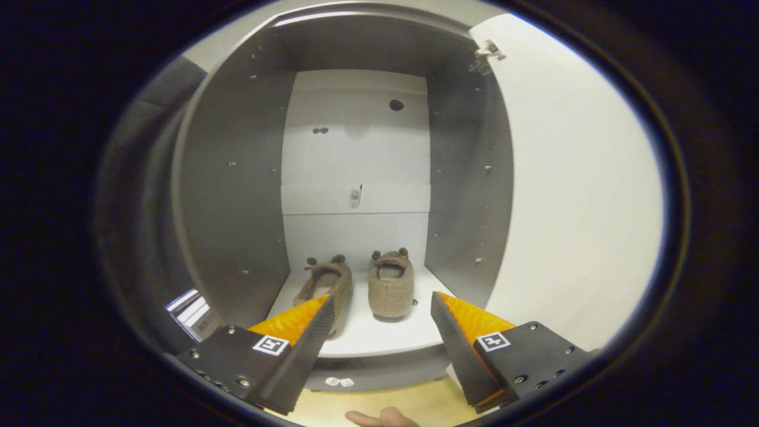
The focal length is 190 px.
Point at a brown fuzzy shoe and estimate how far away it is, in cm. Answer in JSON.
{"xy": [391, 273], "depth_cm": 34.3}
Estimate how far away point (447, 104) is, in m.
0.321
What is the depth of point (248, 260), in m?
0.223
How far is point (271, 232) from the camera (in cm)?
32.0
